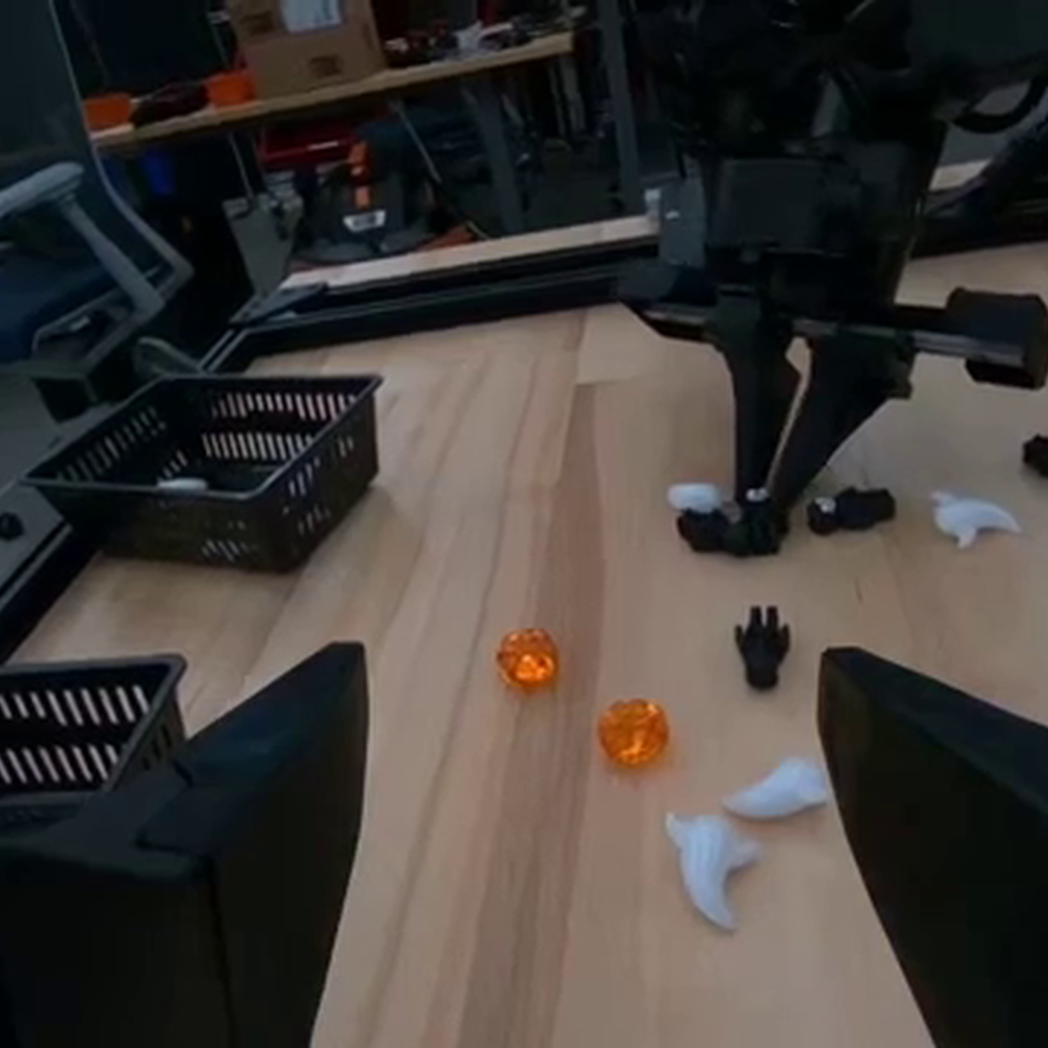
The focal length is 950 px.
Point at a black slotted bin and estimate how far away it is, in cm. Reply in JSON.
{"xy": [272, 435], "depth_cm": 51.6}
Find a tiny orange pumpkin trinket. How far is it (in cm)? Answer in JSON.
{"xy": [525, 653], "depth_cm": 34.9}
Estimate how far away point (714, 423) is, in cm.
48.0
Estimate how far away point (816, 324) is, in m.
0.384
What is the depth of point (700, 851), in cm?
26.5
